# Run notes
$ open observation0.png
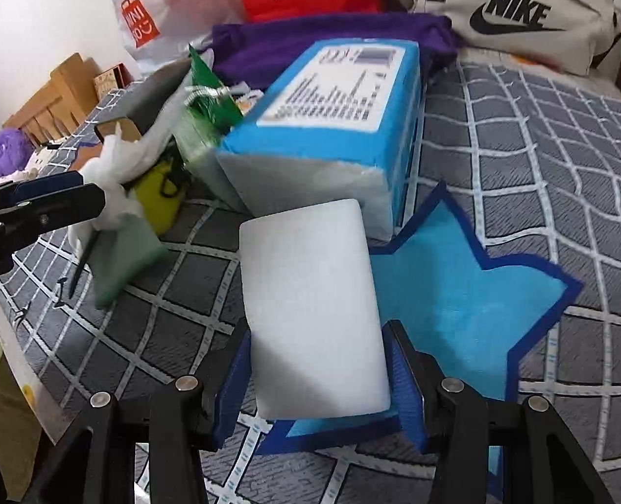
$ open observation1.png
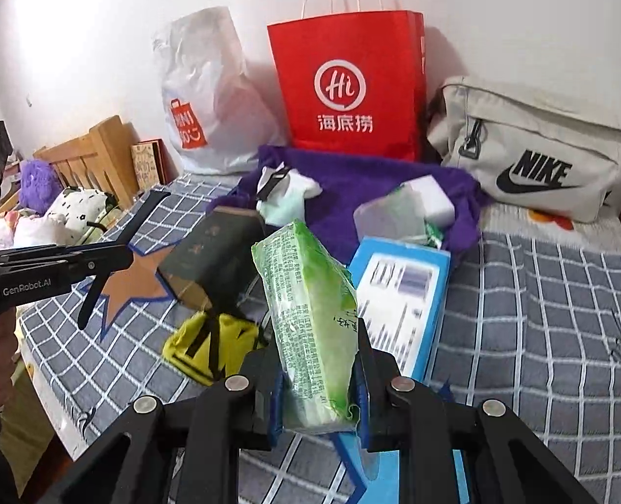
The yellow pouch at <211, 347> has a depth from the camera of 28.0 centimeters.
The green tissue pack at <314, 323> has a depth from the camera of 9.7 centimeters.
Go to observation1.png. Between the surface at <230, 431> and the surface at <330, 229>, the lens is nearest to the surface at <230, 431>.
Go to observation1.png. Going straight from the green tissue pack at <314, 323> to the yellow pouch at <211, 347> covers 22.1 centimeters.
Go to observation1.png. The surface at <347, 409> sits 8.6 centimeters from the camera.
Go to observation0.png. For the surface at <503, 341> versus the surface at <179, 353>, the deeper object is the surface at <179, 353>.
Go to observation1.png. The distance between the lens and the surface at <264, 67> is 55.6 centimeters.
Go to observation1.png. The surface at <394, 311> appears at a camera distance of 22.7 centimeters.
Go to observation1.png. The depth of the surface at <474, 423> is 6.3 centimeters.
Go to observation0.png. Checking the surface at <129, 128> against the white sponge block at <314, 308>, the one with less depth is the white sponge block at <314, 308>.
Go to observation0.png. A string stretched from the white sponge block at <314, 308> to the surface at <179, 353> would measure 9.0 centimeters.
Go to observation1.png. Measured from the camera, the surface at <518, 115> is 31.6 centimeters away.
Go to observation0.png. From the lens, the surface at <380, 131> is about 12.5 centimeters away.
